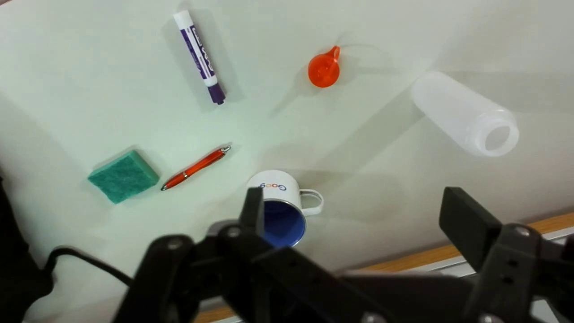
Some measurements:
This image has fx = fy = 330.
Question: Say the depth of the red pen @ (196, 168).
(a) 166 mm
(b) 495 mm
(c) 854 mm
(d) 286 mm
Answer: b

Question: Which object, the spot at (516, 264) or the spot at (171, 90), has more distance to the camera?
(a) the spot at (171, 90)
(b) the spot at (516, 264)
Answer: a

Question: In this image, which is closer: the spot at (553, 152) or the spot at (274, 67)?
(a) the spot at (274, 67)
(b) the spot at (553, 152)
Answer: a

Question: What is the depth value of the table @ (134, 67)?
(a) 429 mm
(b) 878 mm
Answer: a

